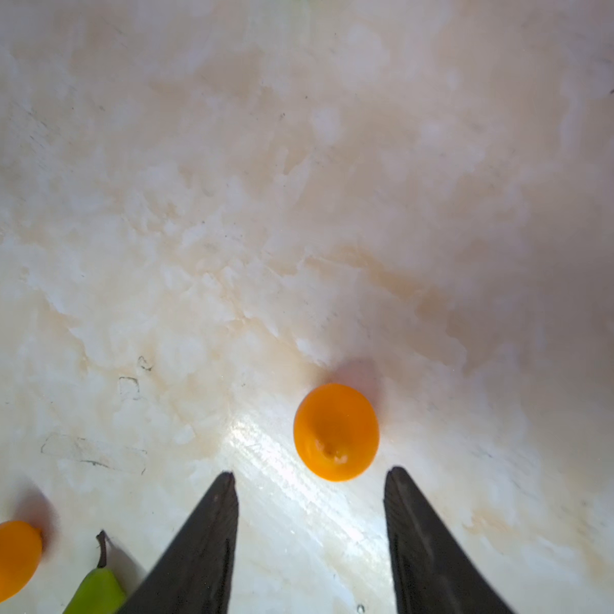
If you index the photo as a matrix with rows counted from the top, does the orange @ column 335, row 425 sit in a later row than the green pear?
a: no
b: yes

a

If the green pear and the orange @ column 335, row 425 got mixed up and traded places, where would the orange @ column 335, row 425 sit relative to the green pear afterward, right or left?
a: left
b: right

a

If objects in the photo were listed from top to bottom, which of the orange @ column 335, row 425 or the green pear would come later?
a: the orange
b: the green pear

b

If a plate must go to the right of both the orange @ column 335, row 425 and the green pear in the image, which one must it go beside, the orange @ column 335, row 425 or the green pear?
a: the green pear
b: the orange

b

